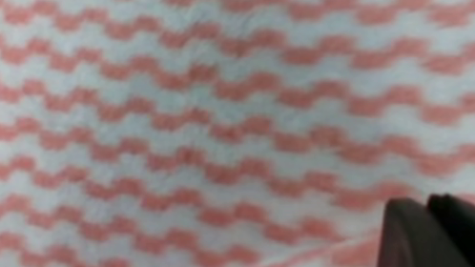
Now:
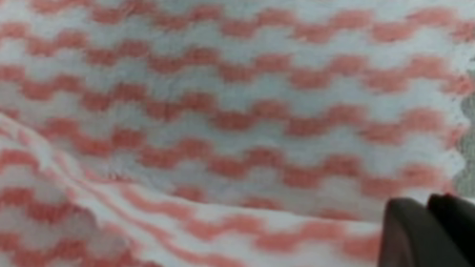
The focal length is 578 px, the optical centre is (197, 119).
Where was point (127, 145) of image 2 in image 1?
[204, 78]
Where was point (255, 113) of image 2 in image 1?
[324, 48]
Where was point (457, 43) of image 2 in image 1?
out of view
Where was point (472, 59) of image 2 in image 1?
out of view
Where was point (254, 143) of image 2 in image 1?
[323, 75]
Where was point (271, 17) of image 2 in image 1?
out of view
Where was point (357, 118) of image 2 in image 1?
[422, 51]
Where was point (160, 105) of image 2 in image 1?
[235, 41]
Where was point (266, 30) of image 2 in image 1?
out of view
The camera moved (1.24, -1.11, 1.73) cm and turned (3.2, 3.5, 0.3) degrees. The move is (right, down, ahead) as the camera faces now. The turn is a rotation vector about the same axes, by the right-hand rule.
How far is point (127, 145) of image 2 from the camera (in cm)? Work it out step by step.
In image 1: (204, 78)
Lens distortion: small
Without the rotation = (204, 78) rotated by (-3.2, -3.5, -0.3) degrees = (169, 110)
Disparity in x = 169 - 127 = 42 px
Pixels from centre = 169 - 197 = -28 px
Depth = (focal length · move right - pixels from centre · move ahead) / disparity = (578 · 1.24 - (-28) · 1.73) / 42 = (716.72 - (-48.44)) / 42 = 765.16 / 42 = 18.2 cm
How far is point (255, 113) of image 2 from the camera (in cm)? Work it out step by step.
In image 1: (324, 48)
Lens distortion: small
Without the rotation = (324, 48) rotated by (-3.2, -3.5, -0.3) degrees = (287, 81)
Disparity in x = 287 - 255 = 32 px
Pixels from centre = 287 - 197 = 90 px
Depth = (focal length · move right - pixels from centre · move ahead) / disparity = (578 · 1.24 - 90 · 1.73) / 32 = (716.72 - 155.7) / 32 = 561.02 / 32 = 17.5 cm
